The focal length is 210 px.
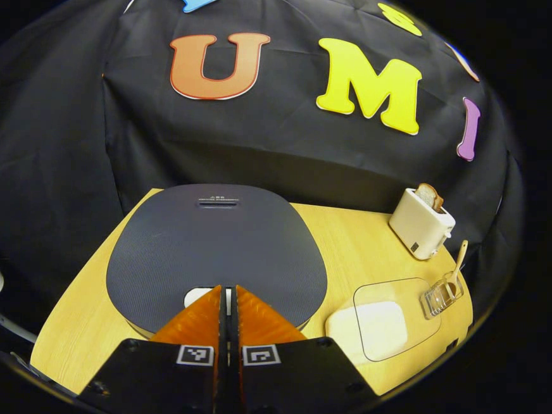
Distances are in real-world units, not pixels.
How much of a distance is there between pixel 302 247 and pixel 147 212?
185 millimetres

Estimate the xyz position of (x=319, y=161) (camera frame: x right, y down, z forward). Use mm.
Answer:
(126, -140, 539)

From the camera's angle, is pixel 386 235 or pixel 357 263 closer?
pixel 357 263

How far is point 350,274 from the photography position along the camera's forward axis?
0.40 metres

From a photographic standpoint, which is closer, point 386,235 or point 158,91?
point 158,91

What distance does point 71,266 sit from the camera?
0.44 m

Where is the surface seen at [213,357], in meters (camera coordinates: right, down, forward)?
(-0.020, 0.066, 0.054)

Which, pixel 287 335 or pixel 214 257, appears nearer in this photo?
pixel 287 335

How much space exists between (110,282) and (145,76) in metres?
0.64

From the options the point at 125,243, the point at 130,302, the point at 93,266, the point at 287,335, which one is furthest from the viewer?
the point at 93,266

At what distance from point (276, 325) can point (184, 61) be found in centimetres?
67.0

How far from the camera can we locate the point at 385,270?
1.387ft

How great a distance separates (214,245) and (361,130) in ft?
1.67

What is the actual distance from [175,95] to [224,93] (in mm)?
146

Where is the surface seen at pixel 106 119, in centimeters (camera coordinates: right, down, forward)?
(-55.5, -35.6, 43.9)

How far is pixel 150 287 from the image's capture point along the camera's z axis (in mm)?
138

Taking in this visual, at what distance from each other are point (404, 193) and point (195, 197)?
602 millimetres

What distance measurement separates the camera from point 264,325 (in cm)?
9.1

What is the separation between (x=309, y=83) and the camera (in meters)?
0.43

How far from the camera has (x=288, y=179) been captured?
0.58m

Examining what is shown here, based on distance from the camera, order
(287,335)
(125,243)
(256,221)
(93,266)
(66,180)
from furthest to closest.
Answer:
(66,180), (93,266), (256,221), (125,243), (287,335)

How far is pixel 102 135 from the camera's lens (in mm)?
448

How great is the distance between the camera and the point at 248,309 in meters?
0.11
